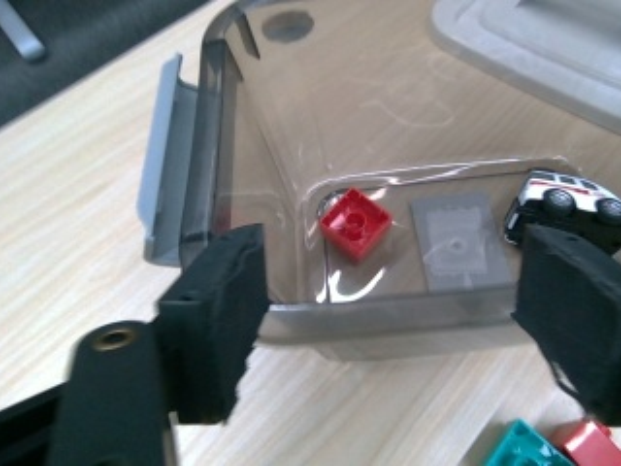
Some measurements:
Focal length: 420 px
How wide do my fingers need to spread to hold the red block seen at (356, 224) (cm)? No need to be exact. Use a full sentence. The true width of the red block seen at (356, 224) is 4 cm.
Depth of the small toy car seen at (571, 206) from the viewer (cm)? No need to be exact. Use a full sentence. The estimated depth of the small toy car seen at (571, 206) from the camera is 23 cm.
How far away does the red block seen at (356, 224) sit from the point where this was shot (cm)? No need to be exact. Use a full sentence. The red block seen at (356, 224) has a depth from the camera of 26 cm.
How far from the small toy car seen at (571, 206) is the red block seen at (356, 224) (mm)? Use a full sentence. The real-world distance between the red block seen at (356, 224) and the small toy car seen at (571, 206) is approximately 121 mm.
